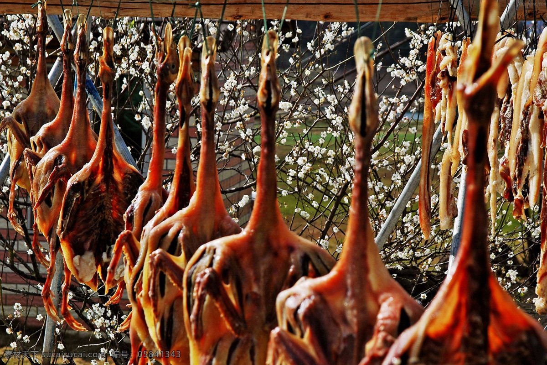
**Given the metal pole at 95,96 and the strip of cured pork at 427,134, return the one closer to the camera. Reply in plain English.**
Between the metal pole at 95,96 and the strip of cured pork at 427,134, the lens is nearest to the strip of cured pork.

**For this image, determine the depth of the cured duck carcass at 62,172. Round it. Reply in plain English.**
Looking through the camera, the cured duck carcass at 62,172 is about 1.7 metres away.

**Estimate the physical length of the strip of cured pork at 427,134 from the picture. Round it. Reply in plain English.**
The estimated length of the strip of cured pork at 427,134 is 0.4 metres.

